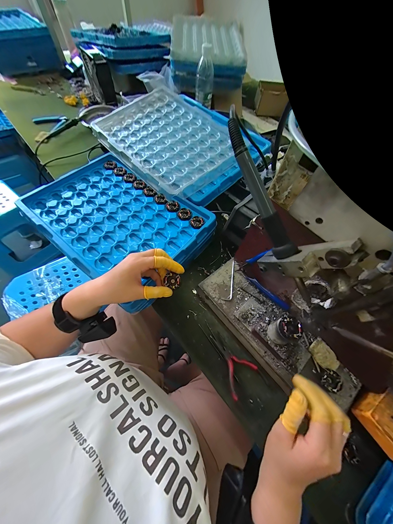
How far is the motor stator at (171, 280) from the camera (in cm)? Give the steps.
Edges: (172, 272), (172, 291)
Real size: about 3.2 cm
Size in the image = 291 - 272 = 19 px
Focal length: about 180 px
Depth = focal length * real size / size in the image = 180 * 3.2 / 19 = 30.3 cm
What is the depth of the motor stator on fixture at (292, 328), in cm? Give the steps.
Edges: (278, 328), (302, 328)
Real size: about 3.4 cm
Size in the image = 302 - 278 = 24 px
Depth = focal length * real size / size in the image = 180 * 3.4 / 24 = 25.5 cm
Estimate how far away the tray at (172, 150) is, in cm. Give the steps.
Edges: (124, 105), (213, 180)
Real size: about 31.8 cm
Size in the image = sqrt((213 - 124)^2 + (180 - 105)^2) = 116 px
Depth = focal length * real size / size in the image = 180 * 31.8 / 116 = 49.3 cm
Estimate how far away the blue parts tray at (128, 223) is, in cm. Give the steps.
Edges: (46, 184), (187, 265)
Real size: about 37.9 cm
Size in the image = sqrt((187 - 46)^2 + (265 - 184)^2) = 163 px
Depth = focal length * real size / size in the image = 180 * 37.9 / 163 = 41.9 cm
